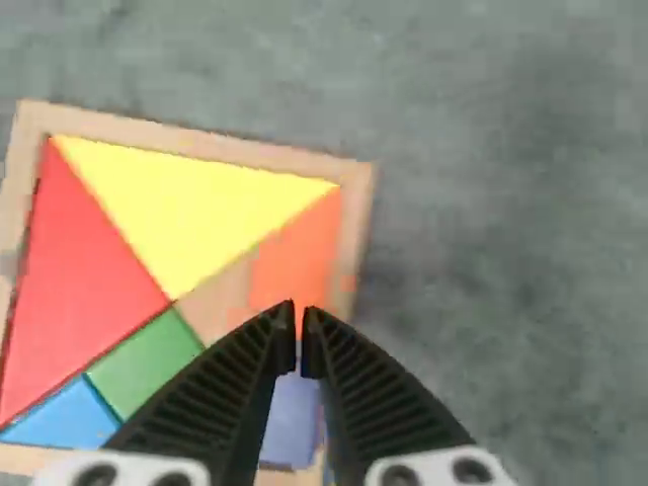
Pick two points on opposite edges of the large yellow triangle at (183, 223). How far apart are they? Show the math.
True span ≈ 4.8 cm
Opposite edges: (171, 299), (195, 159)
Span in pixels = √((195 − 171)² + (299 − 159)²) = 142 px
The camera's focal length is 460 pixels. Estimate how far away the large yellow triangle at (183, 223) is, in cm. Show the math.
Distance = focal length × true span / span in pixels = 460 × 4.8 / 142 = 15.5 cm
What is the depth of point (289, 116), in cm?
16.9
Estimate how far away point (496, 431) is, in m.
0.172
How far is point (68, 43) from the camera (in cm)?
16.3
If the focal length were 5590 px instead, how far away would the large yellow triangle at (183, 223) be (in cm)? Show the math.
Distance = focal length × true span / span in pixels = 5590 × 4.8 / 142 = 189.0 cm
